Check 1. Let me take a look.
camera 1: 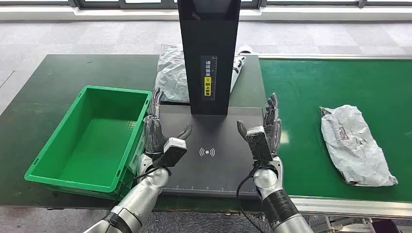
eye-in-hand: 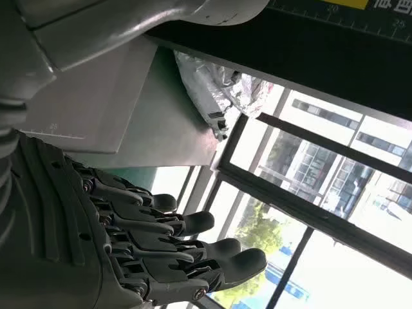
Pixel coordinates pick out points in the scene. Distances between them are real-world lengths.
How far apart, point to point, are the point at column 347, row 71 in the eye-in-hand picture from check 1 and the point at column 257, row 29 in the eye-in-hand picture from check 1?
Around 85 mm.
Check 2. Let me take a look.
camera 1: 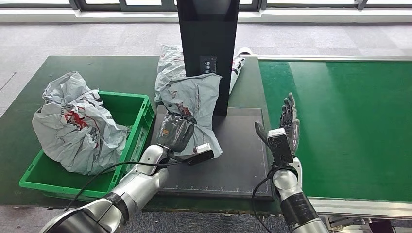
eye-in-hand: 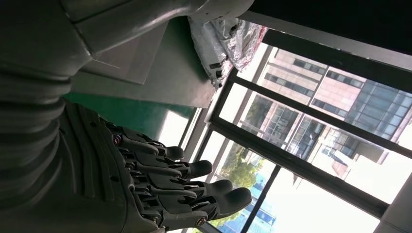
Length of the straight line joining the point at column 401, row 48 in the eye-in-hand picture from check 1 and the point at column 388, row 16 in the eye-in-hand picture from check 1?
Approximately 27 mm.
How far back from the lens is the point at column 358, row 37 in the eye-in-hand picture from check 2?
211 mm, roughly.
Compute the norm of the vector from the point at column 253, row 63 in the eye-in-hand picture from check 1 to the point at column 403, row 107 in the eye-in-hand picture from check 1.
Straight line: 122 mm.
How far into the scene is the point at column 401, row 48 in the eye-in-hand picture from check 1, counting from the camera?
Looks like 204 mm.
